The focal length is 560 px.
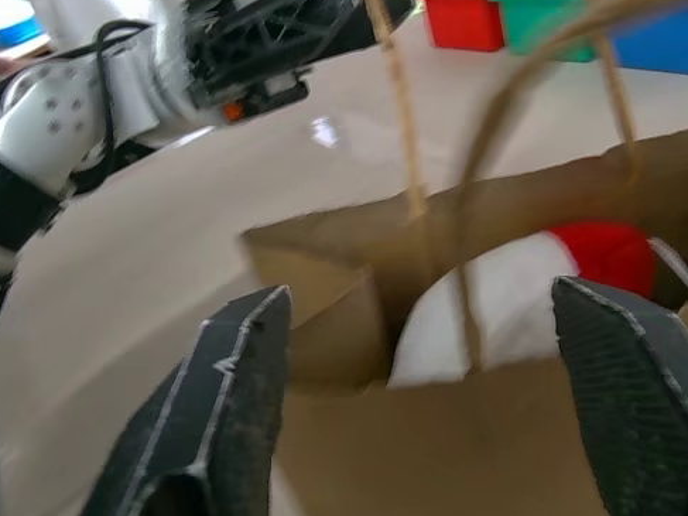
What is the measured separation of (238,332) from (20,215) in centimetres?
27.1

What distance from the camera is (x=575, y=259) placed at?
8.31 inches

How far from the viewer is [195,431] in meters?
0.06

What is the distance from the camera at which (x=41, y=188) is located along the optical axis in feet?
0.97

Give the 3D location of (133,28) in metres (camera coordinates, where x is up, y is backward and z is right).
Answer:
(0.125, -0.304, -0.115)

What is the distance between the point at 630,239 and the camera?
0.22 m

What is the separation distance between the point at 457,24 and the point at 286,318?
637 mm

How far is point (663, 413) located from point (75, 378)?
0.42 m

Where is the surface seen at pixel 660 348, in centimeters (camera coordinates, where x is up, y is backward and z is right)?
(-1.1, -6.9, 4.0)

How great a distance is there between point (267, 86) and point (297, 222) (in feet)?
0.31

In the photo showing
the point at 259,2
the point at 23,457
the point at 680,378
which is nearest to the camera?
the point at 680,378

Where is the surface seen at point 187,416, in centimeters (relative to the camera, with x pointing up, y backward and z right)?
(-1.8, -6.4, -1.8)

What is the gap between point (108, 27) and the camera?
0.30 metres

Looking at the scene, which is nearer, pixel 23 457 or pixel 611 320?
pixel 611 320

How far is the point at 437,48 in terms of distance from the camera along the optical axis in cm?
67.2

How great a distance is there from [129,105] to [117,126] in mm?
14

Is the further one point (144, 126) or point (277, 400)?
point (144, 126)

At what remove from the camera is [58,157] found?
29.2 cm

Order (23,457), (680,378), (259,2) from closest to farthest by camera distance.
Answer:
(680,378)
(259,2)
(23,457)

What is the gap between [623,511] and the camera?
0.239ft

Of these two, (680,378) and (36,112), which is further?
(36,112)

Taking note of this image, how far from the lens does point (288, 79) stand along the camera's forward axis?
284 millimetres

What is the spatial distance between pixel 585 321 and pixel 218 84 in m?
0.23
